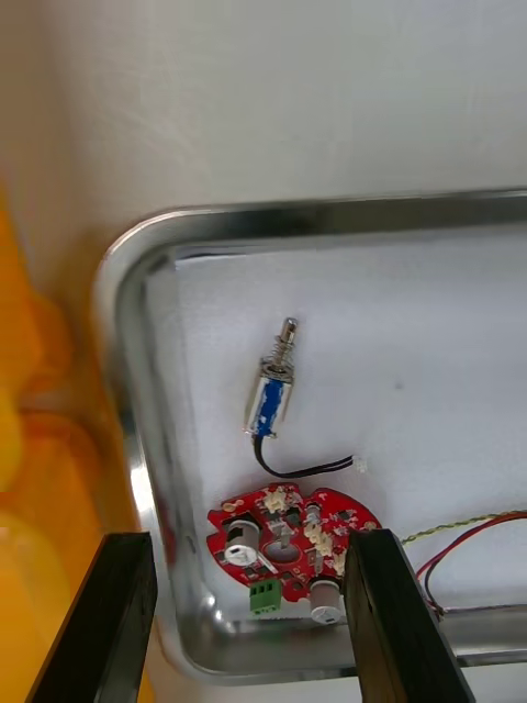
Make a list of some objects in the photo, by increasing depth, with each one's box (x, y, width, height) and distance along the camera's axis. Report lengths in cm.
small solenoid: [245, 317, 54, 120]; 18.2 cm
red circuit board: [208, 483, 173, 119]; 20.3 cm
metal tray: [94, 190, 433, 494]; 24.2 cm

